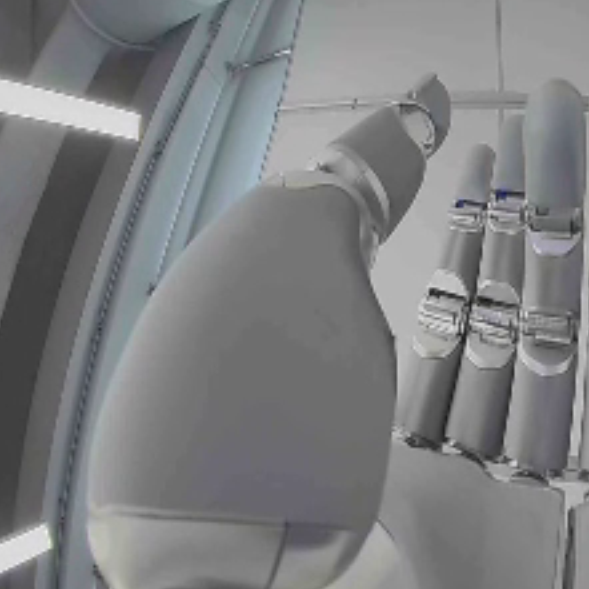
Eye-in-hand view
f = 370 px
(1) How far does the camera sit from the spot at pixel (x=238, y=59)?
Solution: Estimated at 227.4 cm.
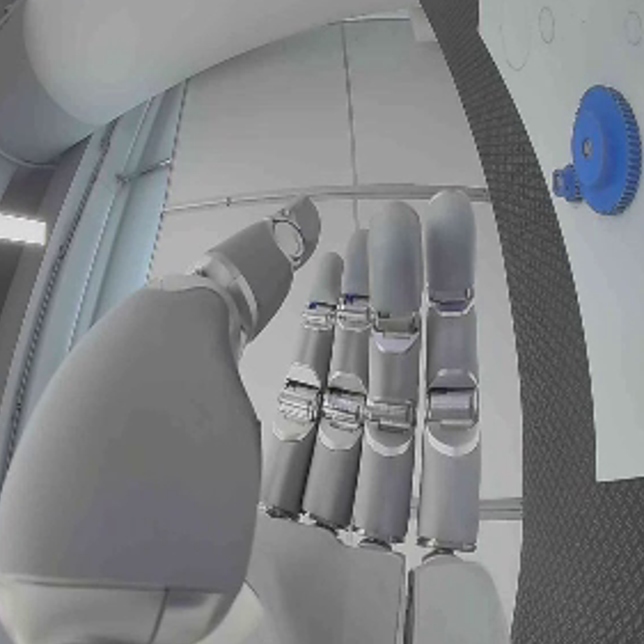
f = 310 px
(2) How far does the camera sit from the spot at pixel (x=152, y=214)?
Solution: Estimated at 174.1 cm.
